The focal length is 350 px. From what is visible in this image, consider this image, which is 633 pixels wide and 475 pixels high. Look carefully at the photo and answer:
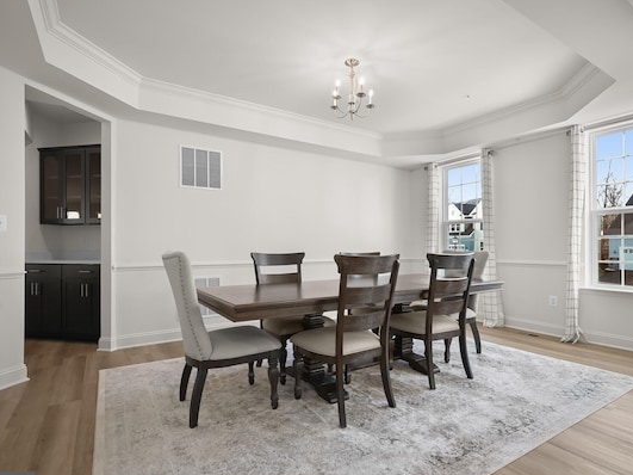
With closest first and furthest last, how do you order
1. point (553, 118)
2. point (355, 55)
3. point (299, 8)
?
1. point (299, 8)
2. point (355, 55)
3. point (553, 118)

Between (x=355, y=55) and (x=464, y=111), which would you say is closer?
(x=355, y=55)

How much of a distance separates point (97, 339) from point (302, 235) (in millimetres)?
2725

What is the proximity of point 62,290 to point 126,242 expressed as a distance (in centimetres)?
101

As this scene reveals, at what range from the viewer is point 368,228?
5.73 m

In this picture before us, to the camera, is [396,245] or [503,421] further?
[396,245]

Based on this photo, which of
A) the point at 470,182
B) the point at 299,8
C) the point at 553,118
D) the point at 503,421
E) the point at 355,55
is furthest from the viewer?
the point at 470,182

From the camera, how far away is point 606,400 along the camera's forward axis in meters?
2.33

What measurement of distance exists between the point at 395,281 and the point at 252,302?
0.88 m

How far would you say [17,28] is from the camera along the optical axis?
7.73ft

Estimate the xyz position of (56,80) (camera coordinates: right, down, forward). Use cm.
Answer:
(-213, -129, 304)

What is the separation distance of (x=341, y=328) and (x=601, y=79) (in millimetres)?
3308

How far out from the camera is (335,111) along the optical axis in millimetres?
4453

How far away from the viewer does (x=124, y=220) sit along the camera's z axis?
3910 mm

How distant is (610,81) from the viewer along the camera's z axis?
2.99 m

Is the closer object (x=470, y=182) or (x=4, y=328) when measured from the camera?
(x=4, y=328)

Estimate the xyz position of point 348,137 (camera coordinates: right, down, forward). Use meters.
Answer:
(0.47, -1.44, 5.12)

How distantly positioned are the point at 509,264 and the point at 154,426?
4378 millimetres

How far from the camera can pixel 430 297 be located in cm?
248

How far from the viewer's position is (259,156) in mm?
4733

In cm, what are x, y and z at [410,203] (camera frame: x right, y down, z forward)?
(167, -60, 615)

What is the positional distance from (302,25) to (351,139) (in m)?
2.51

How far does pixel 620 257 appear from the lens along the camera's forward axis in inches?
145
